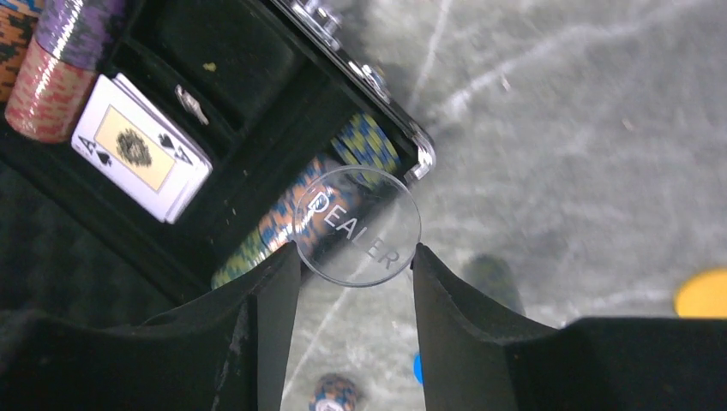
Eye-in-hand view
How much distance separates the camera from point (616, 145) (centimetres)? 22.8
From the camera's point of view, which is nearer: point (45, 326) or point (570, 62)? point (45, 326)
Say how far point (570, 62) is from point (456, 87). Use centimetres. 6.6
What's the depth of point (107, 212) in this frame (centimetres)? 27.6
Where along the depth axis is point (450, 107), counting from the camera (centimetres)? 24.0
